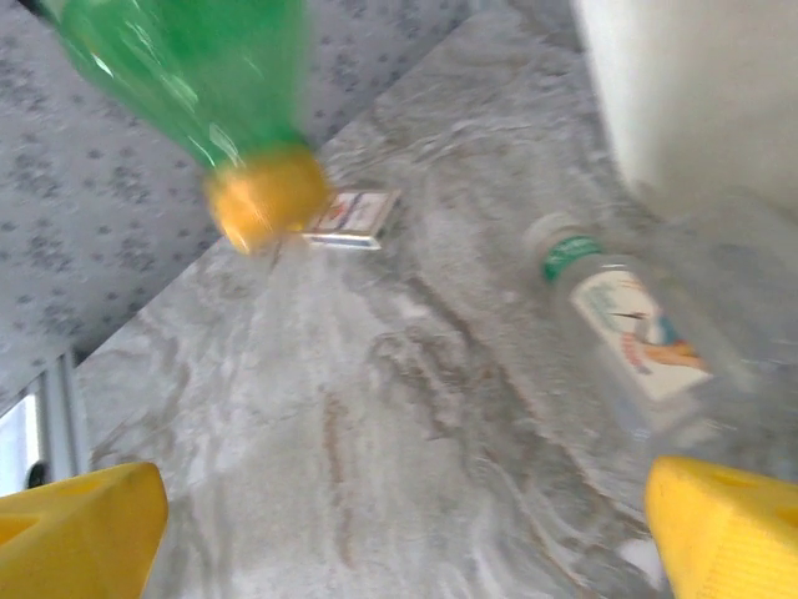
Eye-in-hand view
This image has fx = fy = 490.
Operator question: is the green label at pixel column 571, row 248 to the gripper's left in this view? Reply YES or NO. NO.
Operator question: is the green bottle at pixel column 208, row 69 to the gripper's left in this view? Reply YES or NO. YES.
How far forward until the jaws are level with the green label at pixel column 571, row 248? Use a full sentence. Measured along the approach axis, the fingertips are short of the green label at pixel column 571, row 248 by 0.208 m.
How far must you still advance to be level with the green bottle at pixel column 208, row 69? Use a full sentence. To be level with the green bottle at pixel column 208, row 69, the gripper must still advance 0.057 m.
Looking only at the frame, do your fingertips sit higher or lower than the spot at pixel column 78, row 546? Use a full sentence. In the frame, the fingertips appear higher than the spot at pixel column 78, row 546.
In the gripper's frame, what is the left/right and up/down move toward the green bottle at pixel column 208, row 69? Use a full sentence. The in-plane displacement from the gripper axis to the green bottle at pixel column 208, row 69 amounts to 0.046 m to the left and 0.072 m up.
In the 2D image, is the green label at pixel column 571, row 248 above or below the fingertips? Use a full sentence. The green label at pixel column 571, row 248 appears above the fingertips in the 2D image.
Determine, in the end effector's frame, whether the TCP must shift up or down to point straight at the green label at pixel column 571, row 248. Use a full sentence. For pointing at the green label at pixel column 571, row 248, the required vertical shift in the tool frame is down.
